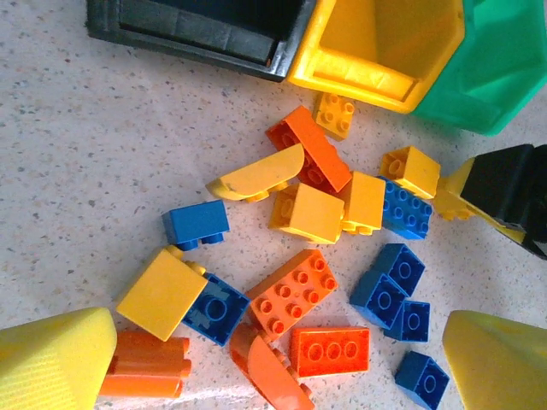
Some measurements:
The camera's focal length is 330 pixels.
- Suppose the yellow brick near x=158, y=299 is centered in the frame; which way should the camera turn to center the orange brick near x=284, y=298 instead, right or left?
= right
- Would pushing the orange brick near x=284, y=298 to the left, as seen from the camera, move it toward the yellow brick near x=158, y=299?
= yes
